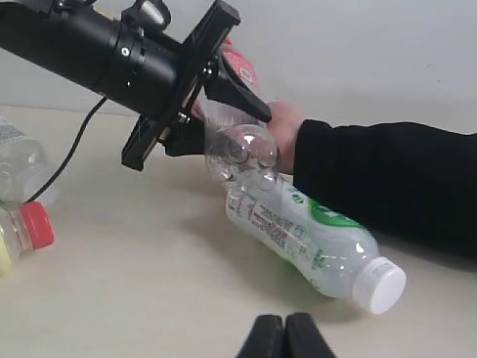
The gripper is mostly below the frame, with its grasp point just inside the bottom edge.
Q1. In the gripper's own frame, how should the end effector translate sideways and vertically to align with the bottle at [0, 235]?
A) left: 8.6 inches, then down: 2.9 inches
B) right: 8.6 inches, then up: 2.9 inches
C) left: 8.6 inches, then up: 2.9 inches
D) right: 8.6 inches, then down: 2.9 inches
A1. A

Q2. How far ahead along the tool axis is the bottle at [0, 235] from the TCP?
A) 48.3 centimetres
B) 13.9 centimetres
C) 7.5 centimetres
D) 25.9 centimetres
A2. D

